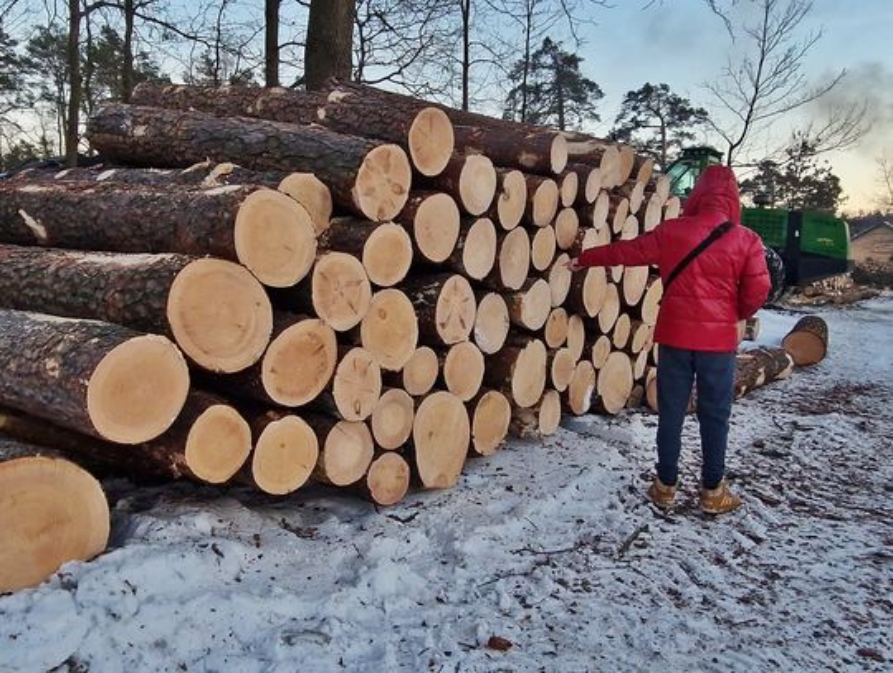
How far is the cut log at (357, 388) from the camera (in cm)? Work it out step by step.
Endpoints: (357, 347), (357, 421)
Actual size ≈ 37.2 cm
Size in the image = 421 − 347 = 74 px
Focal length ≈ 730 px
Distance = focal length × actual size ÷ size in the image = 730 × 37.2 ÷ 74 = 367.0 cm
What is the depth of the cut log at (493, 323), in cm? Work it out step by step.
Endpoints: (497, 293), (486, 355)
Actual size ≈ 39.4 cm
Size in the image = √((497 − 486)² + (355 − 293)²) = 63 px
Distance = focal length × actual size ÷ size in the image = 730 × 39.4 ÷ 63 = 456.5 cm
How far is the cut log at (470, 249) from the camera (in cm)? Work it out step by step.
Endpoints: (488, 217), (465, 276)
Actual size ≈ 37.9 cm
Size in the image = √((488 − 465)² + (276 − 217)²) = 63 px
Distance = focal length × actual size ÷ size in the image = 730 × 37.9 ÷ 63 = 439.2 cm
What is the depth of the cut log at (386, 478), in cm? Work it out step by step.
Endpoints: (386, 451), (386, 506)
Actual size ≈ 29.2 cm
Size in the image = 506 − 451 = 55 px
Distance = focal length × actual size ÷ size in the image = 730 × 29.2 ÷ 55 = 387.6 cm
